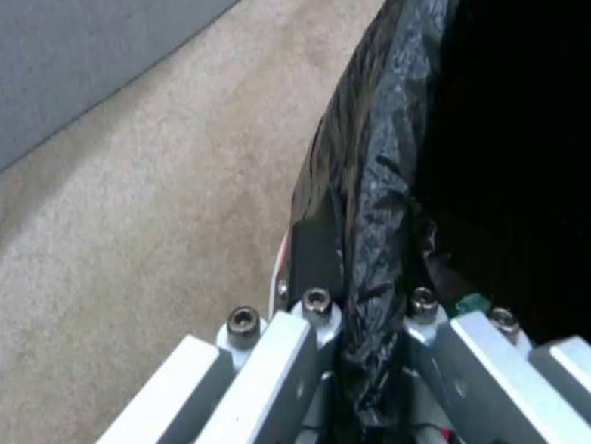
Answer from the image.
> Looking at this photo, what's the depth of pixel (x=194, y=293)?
~0.422 m
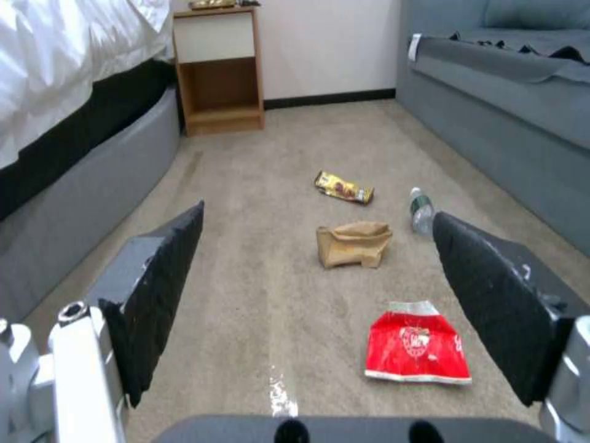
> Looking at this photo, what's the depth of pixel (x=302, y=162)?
~1.233 m
